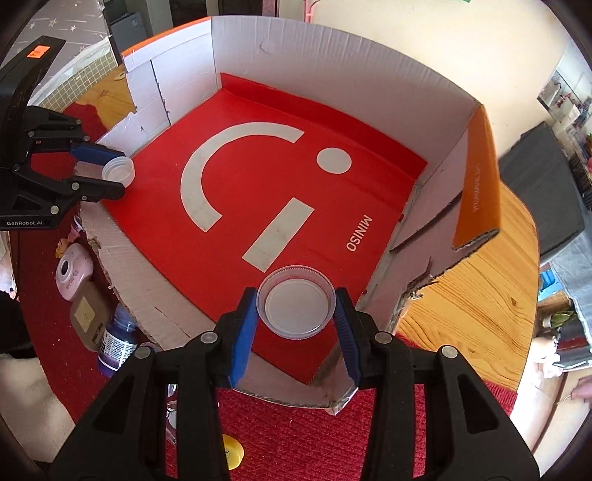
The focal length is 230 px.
camera depth of the cap seen at (119, 169) - 15.1cm
